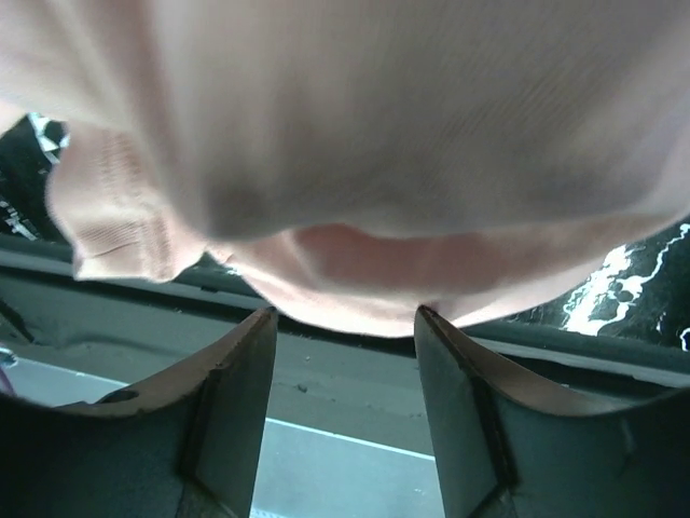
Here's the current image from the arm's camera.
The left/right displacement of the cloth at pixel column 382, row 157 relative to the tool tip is 9 mm to the right.
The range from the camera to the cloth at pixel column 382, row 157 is 95 mm.
